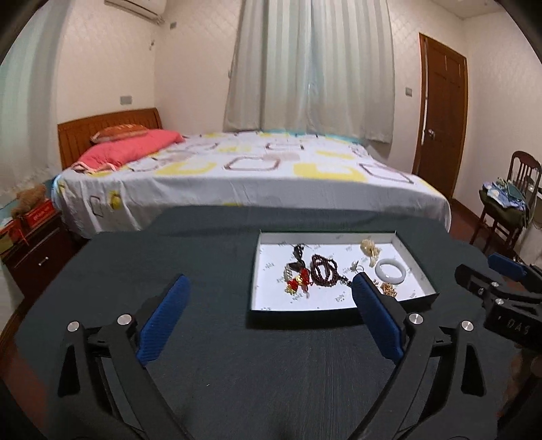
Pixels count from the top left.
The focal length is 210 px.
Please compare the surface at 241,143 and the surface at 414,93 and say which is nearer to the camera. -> surface at 241,143
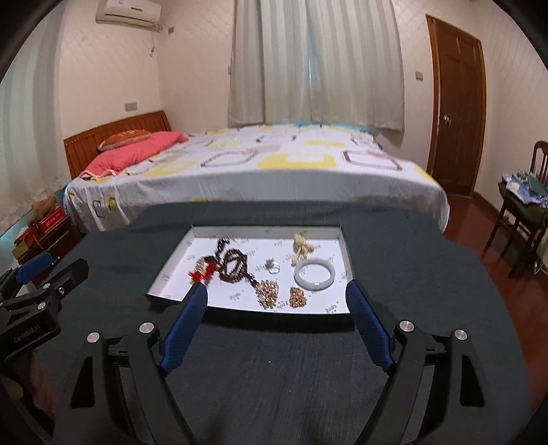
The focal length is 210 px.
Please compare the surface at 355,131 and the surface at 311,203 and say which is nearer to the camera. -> surface at 311,203
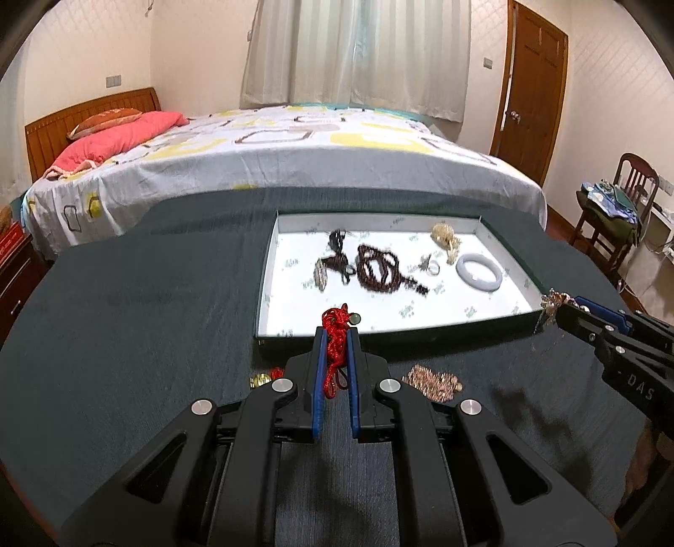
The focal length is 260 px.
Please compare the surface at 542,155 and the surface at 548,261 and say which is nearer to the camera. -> surface at 548,261
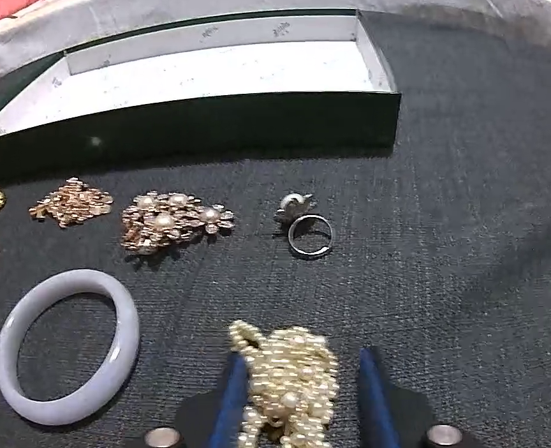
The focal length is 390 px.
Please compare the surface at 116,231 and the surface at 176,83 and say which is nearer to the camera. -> surface at 116,231
